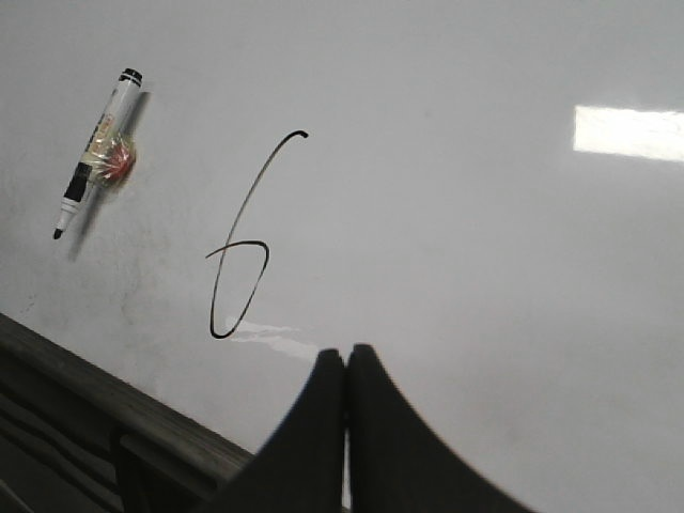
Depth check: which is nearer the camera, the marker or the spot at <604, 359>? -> the spot at <604, 359>
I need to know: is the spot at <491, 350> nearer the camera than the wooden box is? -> I don't see any wooden box in this image.
